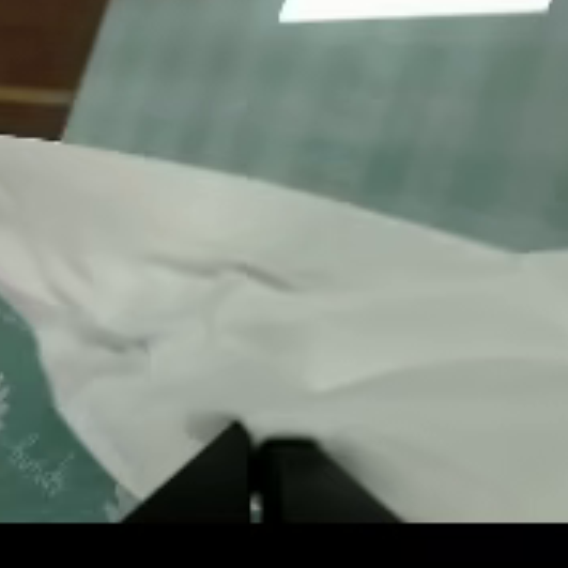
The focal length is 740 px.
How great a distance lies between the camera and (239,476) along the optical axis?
15.2 centimetres

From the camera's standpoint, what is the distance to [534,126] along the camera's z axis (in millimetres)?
514

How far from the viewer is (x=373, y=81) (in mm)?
604

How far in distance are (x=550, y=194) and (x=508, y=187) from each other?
2.9cm

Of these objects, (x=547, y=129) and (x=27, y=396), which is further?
(x=27, y=396)

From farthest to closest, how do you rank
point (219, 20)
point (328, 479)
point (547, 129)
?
1. point (219, 20)
2. point (547, 129)
3. point (328, 479)

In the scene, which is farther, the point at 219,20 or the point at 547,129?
the point at 219,20

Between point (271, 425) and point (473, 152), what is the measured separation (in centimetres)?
40.5

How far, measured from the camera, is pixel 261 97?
67.6cm

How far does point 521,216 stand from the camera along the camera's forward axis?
509mm

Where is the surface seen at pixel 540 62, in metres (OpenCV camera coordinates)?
(0.177, -0.153, 0.521)

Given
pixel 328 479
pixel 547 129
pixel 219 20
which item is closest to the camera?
pixel 328 479

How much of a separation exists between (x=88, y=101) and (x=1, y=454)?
404mm

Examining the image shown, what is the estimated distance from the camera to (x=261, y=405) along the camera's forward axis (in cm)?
19.1

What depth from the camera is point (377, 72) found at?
1.981ft

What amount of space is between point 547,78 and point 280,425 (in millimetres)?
416

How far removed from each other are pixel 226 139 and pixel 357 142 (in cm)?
14.8

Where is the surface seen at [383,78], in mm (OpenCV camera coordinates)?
(80, -166, 599)

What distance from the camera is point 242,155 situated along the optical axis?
675 millimetres

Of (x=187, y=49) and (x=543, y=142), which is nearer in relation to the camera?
(x=543, y=142)

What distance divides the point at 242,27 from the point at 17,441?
481 millimetres

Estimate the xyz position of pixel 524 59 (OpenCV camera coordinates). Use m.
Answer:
(0.169, -0.158, 0.528)

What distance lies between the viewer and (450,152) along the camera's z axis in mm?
550
